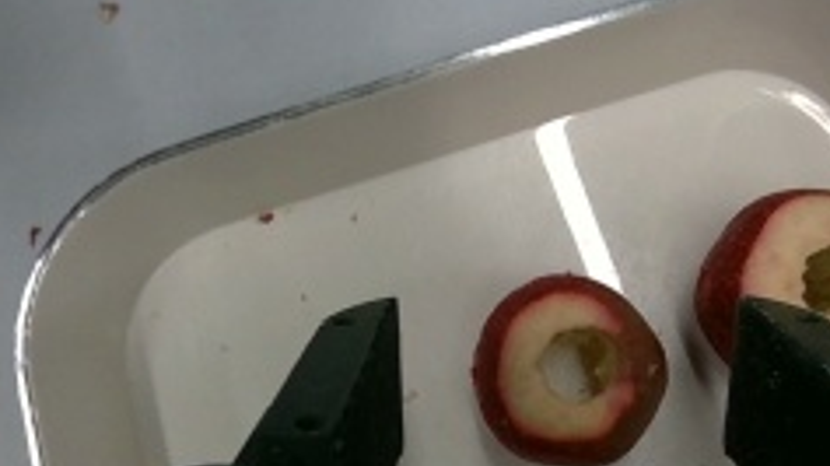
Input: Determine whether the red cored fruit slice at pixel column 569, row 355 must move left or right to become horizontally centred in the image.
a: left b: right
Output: a
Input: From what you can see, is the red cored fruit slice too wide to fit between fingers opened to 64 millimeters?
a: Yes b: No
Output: b
